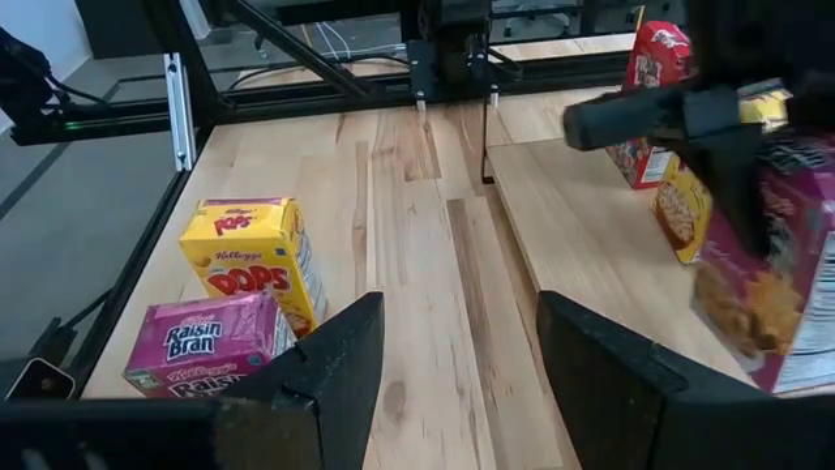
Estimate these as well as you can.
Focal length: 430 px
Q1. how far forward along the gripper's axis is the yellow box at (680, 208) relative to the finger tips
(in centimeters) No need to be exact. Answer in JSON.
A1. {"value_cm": 22}

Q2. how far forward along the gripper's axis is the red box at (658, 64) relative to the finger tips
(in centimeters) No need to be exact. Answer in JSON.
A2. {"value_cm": 27}

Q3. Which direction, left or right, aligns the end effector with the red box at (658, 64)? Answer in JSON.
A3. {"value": "right"}

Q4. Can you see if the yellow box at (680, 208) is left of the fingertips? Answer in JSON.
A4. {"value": false}

